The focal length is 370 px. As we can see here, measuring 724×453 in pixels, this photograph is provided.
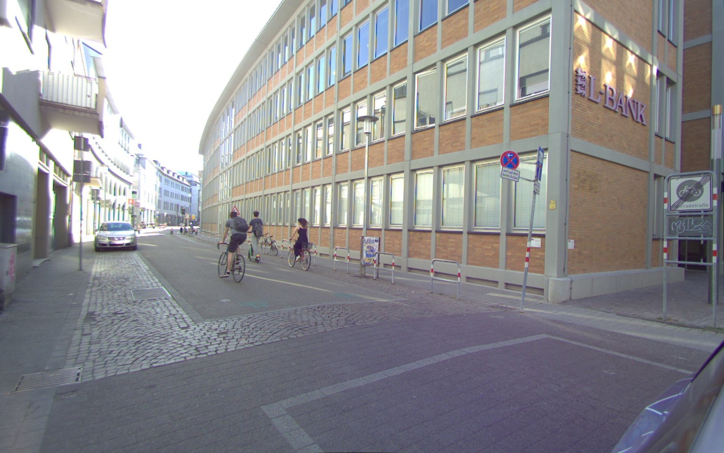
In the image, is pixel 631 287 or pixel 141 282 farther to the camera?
pixel 631 287

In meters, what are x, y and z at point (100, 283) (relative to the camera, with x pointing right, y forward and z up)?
(-6.10, 8.91, -1.41)

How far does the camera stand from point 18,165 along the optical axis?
862 cm

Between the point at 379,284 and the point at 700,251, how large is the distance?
75.7ft

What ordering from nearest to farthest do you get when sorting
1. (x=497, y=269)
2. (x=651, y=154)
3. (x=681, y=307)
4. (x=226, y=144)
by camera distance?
(x=681, y=307)
(x=497, y=269)
(x=651, y=154)
(x=226, y=144)

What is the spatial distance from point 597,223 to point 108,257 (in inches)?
662

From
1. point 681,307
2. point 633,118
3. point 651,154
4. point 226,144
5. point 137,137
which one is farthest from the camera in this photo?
point 137,137

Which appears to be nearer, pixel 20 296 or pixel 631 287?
pixel 20 296

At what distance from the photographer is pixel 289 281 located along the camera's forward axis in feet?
30.6

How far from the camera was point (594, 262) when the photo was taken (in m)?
9.52

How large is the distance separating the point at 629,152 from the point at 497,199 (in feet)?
13.5

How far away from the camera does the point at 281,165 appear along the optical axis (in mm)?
23510

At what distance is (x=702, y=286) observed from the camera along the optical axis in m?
11.1

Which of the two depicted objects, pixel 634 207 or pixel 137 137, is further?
pixel 137 137

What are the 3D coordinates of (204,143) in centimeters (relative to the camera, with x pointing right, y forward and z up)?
(-2341, 5761, 1164)

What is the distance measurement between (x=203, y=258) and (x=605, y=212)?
1335 centimetres

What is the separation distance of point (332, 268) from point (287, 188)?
9771mm

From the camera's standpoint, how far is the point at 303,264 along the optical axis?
41.7 ft

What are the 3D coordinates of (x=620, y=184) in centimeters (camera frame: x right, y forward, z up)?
(730, 1037, 102)

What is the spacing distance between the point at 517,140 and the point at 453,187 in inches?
96.0

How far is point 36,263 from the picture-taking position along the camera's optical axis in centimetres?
1123

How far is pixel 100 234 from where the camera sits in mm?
17986

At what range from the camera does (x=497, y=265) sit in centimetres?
989
